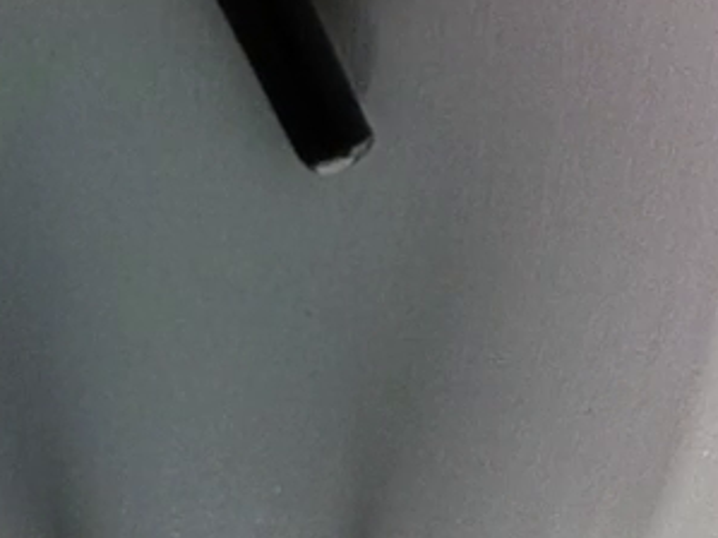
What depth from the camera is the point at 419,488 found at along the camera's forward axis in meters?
0.08

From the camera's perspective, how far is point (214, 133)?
0.212 ft

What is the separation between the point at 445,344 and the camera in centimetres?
7.5

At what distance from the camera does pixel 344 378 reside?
0.245ft

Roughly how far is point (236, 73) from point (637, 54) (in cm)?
3.4

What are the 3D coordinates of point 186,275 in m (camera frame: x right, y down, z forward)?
(-0.015, 0.000, 0.069)

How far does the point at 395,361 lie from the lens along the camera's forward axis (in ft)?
0.24

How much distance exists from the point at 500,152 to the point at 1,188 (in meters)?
0.04

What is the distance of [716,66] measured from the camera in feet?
0.22

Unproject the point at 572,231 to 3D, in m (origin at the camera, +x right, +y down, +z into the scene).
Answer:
(0.019, -0.003, 0.072)

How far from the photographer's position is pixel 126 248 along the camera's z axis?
0.07 metres

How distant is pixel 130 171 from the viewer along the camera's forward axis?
0.07 m

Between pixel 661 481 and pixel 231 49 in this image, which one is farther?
pixel 661 481

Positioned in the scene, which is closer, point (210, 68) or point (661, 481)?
point (210, 68)

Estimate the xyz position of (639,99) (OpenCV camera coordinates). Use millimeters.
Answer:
(25, -15, 68)

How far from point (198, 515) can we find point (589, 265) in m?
0.04

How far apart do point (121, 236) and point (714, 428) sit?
6.4cm

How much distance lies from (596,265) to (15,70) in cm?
5.3

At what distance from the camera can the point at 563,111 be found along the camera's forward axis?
0.223 feet

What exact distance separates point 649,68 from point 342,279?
0.107 feet
